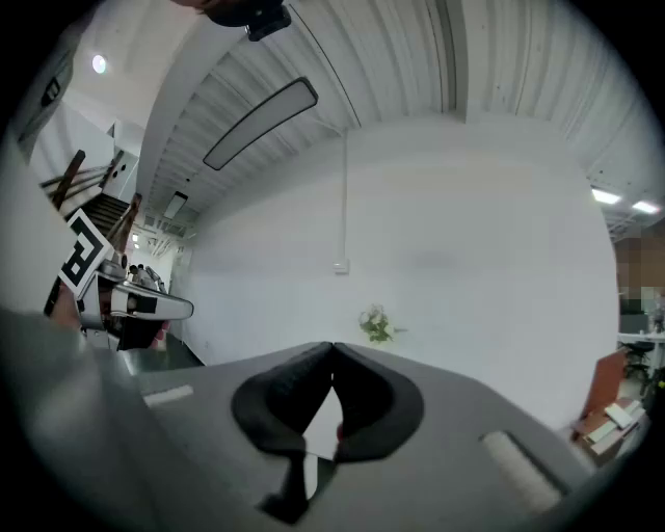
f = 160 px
Prompt: what depth is the surface at (379, 178) at
1. 133cm 2. 41cm 3. 61cm 4. 90cm
Response: 4. 90cm

Prompt: How far off is the surface at (380, 208) from whoever took this picture?
1. 145cm 2. 245cm 3. 86cm
Response: 3. 86cm

Prompt: Does the surface at (420, 131) appear deeper in the image than the surface at (234, 301)?
1. No 2. Yes
Response: 1. No

